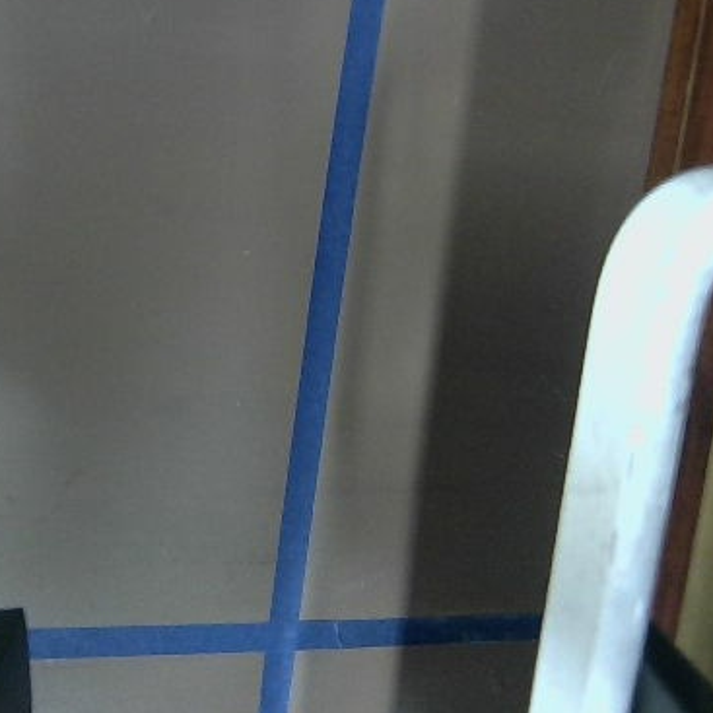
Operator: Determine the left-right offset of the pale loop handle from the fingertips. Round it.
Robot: My estimate is 2 in right.
